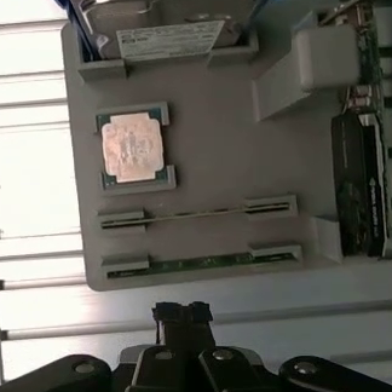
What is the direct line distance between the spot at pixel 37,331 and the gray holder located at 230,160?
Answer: 8.0in
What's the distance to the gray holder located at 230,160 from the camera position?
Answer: 14.4in
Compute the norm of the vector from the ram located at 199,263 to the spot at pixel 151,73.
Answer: 5.9in
